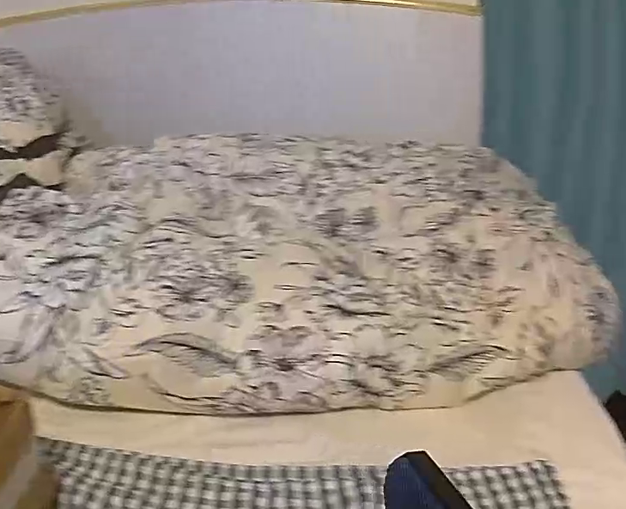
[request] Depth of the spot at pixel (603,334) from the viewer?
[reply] 741 mm
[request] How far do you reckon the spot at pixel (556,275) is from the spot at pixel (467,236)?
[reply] 155 mm
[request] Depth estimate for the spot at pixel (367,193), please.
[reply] 855 mm
